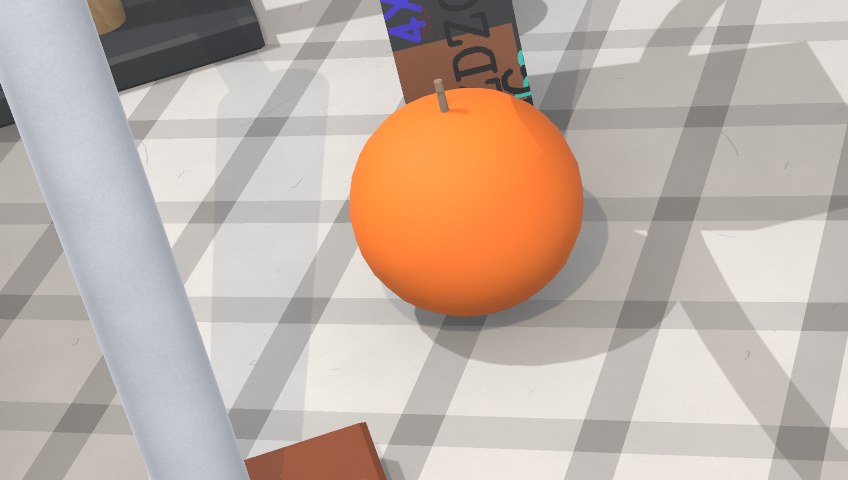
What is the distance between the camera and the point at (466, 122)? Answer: 574 mm
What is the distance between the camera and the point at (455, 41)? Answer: 612 mm
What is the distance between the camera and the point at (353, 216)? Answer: 590 mm
